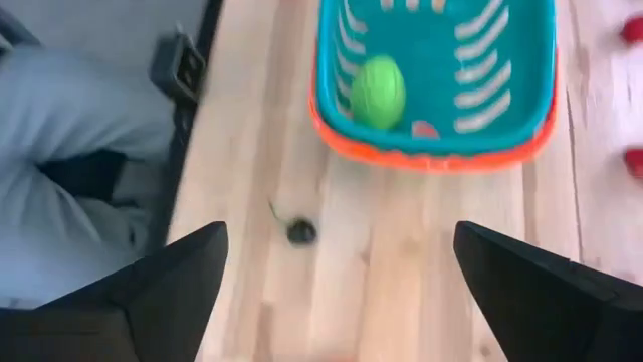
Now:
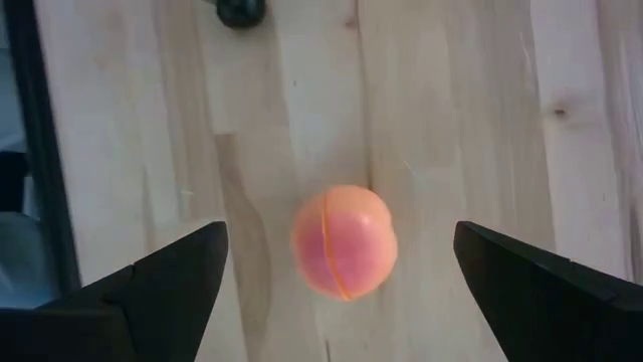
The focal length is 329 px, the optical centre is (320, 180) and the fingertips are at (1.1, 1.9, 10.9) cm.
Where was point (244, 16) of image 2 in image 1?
[301, 238]
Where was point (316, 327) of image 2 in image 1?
out of view
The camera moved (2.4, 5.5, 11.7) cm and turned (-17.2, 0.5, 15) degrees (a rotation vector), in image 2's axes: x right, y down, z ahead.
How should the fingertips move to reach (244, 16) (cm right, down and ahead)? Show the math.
In image 1: (301, 238)
Lens distortion: small
With the camera's turn undone = (301, 238) rotated by (17.2, -0.5, -15) degrees = (301, 143)
Disparity in y = 143 - 16 = 127 px
Pixels from centre = 143 - 180 = -37 px
Depth = (focal length * move down - pixels from centre * move ahead) / disparity = (329 * 5.5 - (-37) * 11.7) / 127 = (1809.5 - (-432.9)) / 127 = 2242.4 / 127 = 17.7 cm
Right of the camera = (x - centre x) * depth / focal length = (244 - 320) * 17.7 / 329 = -4.1 cm
Down from the camera = (y - centre y) * depth / focal length = (16 - 180) * 17.7 / 329 = -8.8 cm
Offset = (right, down, depth) - fingertips = (-4.1, -8.8, 17.7) - (1.1, 1.9, 10.9) = (-5.2, -10.7, 6.8) cm
If I closed now, would that point be between the fingertips? no
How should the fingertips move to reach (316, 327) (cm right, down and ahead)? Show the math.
In image 1: out of view, so can't triangulate
Depth by eye ≈ 18.9 cm
Right of the camera = (x - centre x) * depth / focal length = (316 - 320) * 18.9 / 329 = -0.2 cm
Down from the camera = (y - centre y) * depth / focal length = (327 - 180) * 18.9 / 329 = 8.4 cm
Offset = (right, down, depth) - fingertips = (-0.2, 8.4, 18.9) - (1.1, 1.9, 10.9) = (-1.3, 6.5, 8.0) cm
If I closed now, would that point be between the fingertips? no
